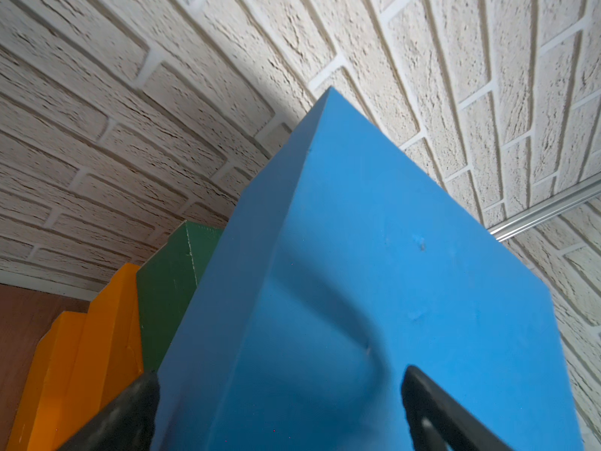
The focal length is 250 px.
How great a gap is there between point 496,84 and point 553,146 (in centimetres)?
22.2

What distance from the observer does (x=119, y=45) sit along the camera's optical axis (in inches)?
9.50

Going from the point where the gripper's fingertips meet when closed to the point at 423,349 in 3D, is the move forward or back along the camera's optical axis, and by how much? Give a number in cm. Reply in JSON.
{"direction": "forward", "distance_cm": 2.6}

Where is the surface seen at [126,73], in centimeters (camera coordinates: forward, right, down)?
(25.9, -18.5, -15.1)

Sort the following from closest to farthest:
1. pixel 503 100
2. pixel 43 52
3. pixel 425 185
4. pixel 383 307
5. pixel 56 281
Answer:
pixel 383 307 → pixel 425 185 → pixel 43 52 → pixel 503 100 → pixel 56 281

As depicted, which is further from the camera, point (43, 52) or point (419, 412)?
point (43, 52)

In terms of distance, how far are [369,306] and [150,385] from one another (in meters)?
0.087

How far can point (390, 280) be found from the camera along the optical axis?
0.122 meters

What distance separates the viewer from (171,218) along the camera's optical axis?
42.0 cm

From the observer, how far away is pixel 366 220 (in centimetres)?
12.8

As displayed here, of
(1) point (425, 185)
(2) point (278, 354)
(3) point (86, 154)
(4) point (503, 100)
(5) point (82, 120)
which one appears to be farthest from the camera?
(4) point (503, 100)

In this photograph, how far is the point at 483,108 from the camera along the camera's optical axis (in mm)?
386

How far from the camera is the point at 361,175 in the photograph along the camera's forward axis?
0.452ft

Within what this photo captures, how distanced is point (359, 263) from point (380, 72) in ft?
0.927

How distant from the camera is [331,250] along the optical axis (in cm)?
10.9

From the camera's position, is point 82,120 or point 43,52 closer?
point 43,52

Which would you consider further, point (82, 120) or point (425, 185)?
point (82, 120)

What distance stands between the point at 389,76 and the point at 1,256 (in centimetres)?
63.9

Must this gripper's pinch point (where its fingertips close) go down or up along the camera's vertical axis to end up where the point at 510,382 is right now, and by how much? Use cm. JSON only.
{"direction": "down", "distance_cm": 3.1}

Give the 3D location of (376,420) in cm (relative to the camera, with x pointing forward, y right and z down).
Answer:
(9.4, 2.8, 6.8)

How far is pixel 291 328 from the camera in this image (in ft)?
0.288

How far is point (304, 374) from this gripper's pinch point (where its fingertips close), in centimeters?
1.3

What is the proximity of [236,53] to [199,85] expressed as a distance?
0.054 m

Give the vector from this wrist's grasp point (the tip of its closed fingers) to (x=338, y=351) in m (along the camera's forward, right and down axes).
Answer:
(0.000, 0.020, -0.008)

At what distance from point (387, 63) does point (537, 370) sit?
0.994ft

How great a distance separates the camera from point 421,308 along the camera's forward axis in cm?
12.8

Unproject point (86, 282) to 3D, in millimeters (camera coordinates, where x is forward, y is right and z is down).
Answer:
(467, -422, 105)
